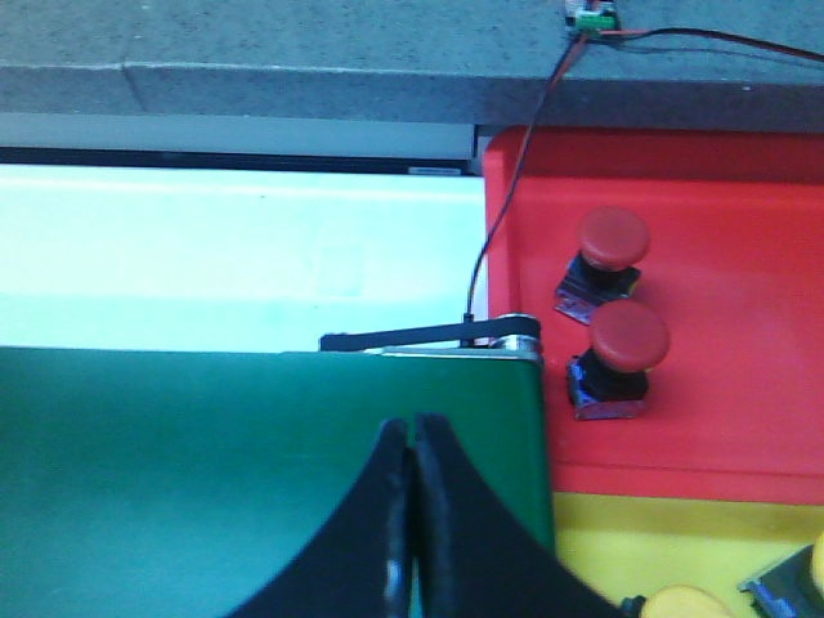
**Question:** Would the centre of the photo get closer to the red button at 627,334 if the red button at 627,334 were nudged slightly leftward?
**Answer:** Yes.

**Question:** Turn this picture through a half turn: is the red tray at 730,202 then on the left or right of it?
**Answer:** Left.

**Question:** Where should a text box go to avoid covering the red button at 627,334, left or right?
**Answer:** Left.

